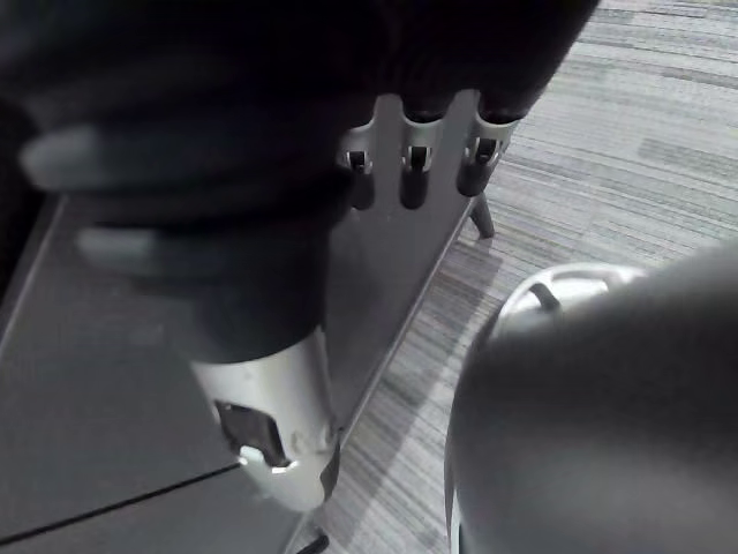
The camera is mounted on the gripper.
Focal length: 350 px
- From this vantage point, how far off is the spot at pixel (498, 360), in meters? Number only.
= 0.151
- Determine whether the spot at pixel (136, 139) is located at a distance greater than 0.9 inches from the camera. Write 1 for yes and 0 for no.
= 1
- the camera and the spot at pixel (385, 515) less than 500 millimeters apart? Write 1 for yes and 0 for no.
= 0
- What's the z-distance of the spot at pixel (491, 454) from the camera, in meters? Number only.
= 0.120
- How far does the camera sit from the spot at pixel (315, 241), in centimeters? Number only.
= 6.4
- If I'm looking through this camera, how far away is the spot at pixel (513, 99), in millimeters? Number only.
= 79
